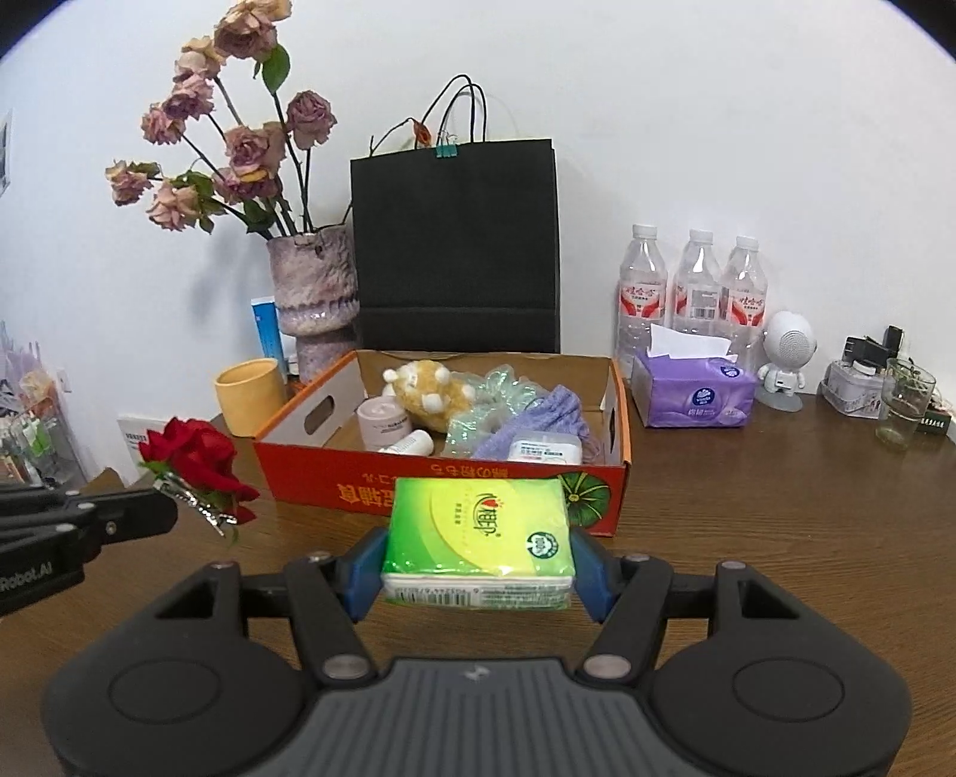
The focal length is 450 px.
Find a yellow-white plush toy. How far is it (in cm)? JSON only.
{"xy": [423, 387], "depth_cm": 42.1}
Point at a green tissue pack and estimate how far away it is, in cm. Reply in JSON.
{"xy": [483, 543], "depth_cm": 13.4}
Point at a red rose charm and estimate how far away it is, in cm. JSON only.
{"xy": [190, 459], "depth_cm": 15.2}
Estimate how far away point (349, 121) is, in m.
0.53
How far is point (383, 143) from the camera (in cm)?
54.5
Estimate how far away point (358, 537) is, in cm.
36.2
